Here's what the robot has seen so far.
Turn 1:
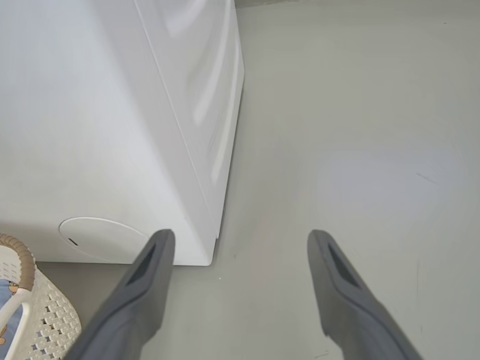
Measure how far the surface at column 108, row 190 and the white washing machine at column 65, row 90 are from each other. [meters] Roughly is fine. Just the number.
0.11

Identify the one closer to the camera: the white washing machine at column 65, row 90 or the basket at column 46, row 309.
white washing machine

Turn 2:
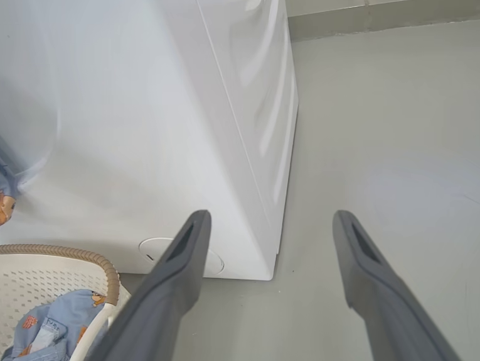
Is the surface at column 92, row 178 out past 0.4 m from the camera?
nope

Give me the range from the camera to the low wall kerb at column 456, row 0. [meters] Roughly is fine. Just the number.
0.68

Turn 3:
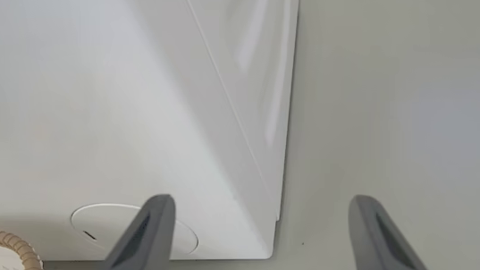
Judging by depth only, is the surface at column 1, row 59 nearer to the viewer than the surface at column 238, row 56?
yep

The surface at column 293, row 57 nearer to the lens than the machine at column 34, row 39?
nope

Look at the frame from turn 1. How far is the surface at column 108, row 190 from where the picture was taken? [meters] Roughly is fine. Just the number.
0.29

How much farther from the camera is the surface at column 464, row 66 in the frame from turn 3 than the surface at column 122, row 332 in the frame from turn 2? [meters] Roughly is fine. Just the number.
0.42

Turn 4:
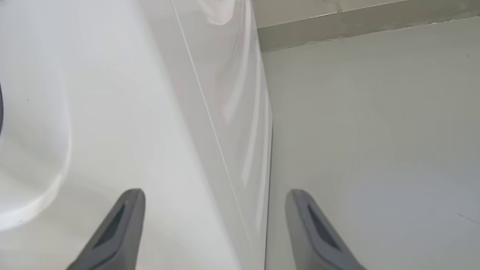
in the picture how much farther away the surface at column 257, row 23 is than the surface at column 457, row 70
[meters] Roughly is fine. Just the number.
0.19

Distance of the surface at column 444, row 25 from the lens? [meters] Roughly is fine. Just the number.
0.88

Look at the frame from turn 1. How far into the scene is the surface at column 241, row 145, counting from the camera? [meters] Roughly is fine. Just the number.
0.55

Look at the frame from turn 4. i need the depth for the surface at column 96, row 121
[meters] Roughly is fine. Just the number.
0.25

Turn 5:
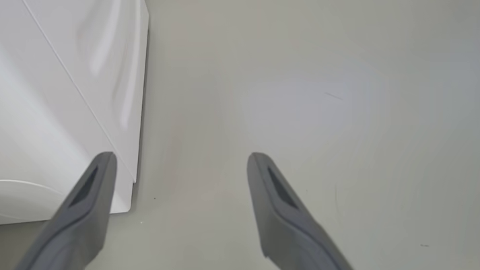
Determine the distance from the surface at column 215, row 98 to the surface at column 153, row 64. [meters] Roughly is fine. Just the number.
0.14

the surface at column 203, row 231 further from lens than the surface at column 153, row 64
nope

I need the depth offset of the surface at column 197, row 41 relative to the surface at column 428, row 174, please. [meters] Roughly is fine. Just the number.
0.15

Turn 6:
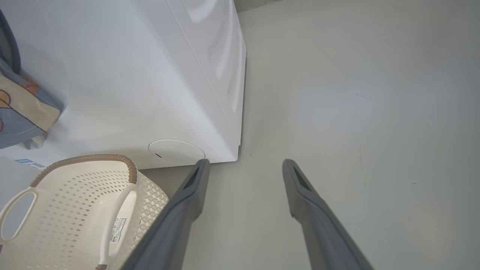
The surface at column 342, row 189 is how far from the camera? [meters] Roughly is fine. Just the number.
0.32

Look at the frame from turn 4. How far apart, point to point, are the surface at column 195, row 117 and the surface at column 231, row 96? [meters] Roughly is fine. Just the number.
0.12

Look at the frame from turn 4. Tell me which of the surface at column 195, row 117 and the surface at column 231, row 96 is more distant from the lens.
surface at column 231, row 96

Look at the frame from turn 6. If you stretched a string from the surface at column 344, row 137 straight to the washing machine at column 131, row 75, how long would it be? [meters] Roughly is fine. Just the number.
0.38

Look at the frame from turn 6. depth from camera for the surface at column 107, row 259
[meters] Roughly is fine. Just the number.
0.22

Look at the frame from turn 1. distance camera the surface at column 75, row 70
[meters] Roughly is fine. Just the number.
0.20

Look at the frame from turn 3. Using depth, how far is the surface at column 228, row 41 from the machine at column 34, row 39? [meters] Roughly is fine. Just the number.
0.13

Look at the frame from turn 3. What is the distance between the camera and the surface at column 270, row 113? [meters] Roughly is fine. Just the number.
0.41

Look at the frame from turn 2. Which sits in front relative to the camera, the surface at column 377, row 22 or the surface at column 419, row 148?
surface at column 419, row 148

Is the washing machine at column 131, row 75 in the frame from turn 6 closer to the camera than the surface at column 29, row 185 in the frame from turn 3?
yep

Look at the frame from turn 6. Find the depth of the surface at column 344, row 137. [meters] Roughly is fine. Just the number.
0.37

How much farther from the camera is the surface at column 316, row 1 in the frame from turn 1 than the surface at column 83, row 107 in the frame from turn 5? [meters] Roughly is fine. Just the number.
0.53

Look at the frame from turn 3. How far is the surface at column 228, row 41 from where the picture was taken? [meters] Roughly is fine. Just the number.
0.31

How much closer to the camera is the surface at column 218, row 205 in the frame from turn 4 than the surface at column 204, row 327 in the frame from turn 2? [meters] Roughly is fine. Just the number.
0.11

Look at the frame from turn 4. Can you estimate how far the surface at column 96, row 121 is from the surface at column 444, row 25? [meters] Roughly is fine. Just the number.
0.89

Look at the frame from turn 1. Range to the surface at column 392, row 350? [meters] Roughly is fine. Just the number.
0.06

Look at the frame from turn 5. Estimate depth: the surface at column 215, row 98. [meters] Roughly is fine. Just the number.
0.50

